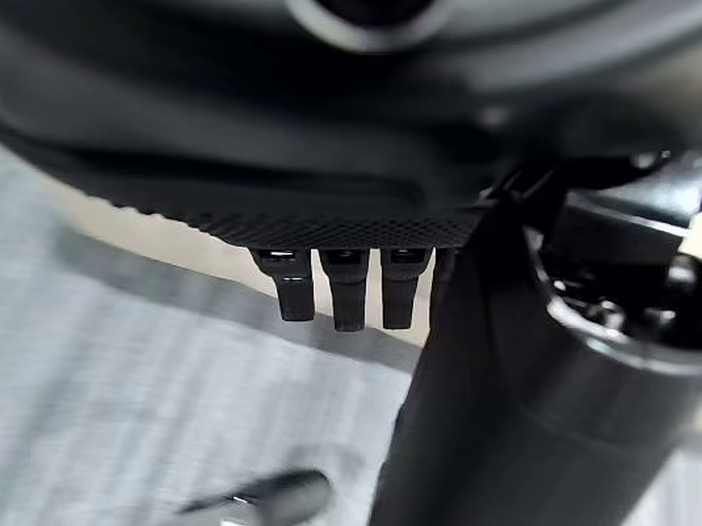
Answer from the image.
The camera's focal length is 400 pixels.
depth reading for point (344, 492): 56.1 centimeters
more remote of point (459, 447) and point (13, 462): point (13, 462)
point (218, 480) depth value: 54.4 centimeters
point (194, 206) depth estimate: 7.4 centimeters
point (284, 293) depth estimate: 17.0 centimeters
